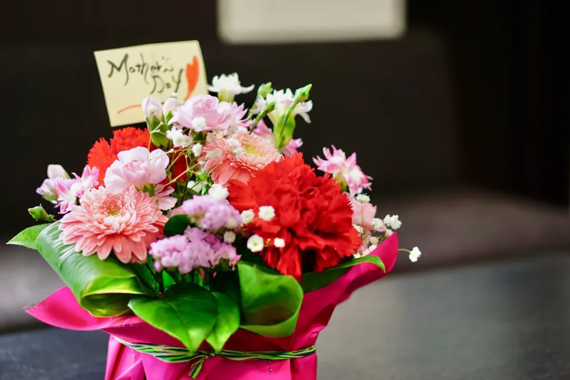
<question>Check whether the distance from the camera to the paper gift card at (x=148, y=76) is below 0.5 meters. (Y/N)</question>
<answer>N</answer>
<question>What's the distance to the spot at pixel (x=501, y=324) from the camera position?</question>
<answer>80 centimeters</answer>
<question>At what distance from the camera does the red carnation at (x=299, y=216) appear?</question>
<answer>50 centimeters</answer>
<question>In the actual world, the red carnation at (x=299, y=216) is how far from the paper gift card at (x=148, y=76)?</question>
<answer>20 centimeters</answer>
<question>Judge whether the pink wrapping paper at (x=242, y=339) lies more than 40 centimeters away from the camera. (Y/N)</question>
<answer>Y</answer>
